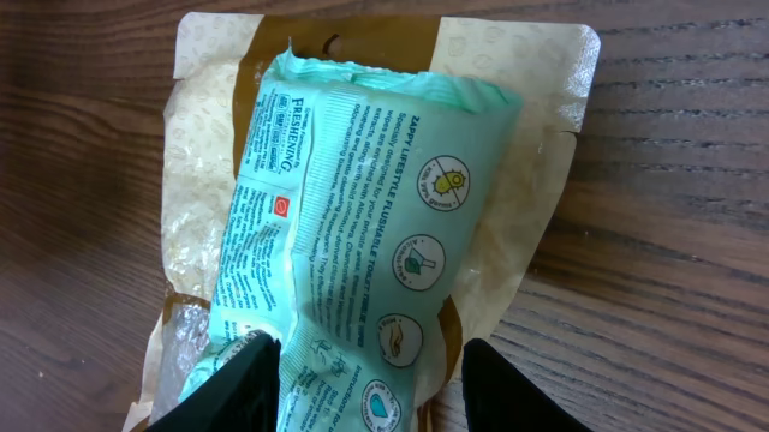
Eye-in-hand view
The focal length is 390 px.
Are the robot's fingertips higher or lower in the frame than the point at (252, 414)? higher
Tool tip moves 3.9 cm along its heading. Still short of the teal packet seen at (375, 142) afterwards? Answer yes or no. no
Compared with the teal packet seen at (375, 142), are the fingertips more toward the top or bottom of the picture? bottom
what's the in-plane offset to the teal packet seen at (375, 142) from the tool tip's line 0.1 cm to the left, 4.8 cm up
